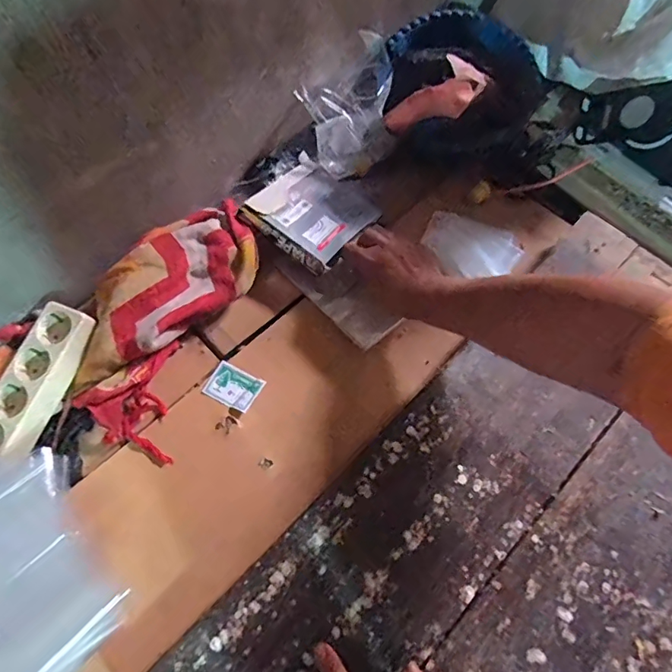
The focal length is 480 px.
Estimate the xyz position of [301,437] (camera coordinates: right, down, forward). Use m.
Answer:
(-0.039, 0.115, 0.548)

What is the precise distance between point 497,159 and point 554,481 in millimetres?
421

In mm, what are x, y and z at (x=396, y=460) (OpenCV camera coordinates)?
(64, 131, 509)

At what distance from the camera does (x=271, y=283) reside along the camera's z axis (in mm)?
632

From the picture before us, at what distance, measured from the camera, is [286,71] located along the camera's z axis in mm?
578

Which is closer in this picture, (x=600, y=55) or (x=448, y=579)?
(x=448, y=579)

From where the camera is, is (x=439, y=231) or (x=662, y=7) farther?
(x=439, y=231)

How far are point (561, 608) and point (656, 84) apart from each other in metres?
0.62

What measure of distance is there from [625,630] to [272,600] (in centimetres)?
32.4

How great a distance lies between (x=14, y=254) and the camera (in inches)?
19.91

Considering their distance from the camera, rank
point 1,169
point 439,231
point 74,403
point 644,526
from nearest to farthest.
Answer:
point 1,169, point 644,526, point 74,403, point 439,231

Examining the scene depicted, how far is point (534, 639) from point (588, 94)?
0.69 metres

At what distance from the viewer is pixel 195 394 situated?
1.873ft

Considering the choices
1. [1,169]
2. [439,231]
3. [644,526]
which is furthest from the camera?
[439,231]

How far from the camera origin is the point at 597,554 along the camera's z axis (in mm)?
468

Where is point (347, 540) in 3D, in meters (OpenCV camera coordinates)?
(0.012, 0.202, 0.478)

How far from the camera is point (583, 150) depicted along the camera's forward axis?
2.265 feet

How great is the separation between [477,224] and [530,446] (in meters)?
0.31

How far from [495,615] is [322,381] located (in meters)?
0.29

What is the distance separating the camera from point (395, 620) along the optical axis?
1.473 feet

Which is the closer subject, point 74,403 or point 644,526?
point 644,526

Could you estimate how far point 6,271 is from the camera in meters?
0.52

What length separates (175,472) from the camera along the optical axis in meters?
0.53
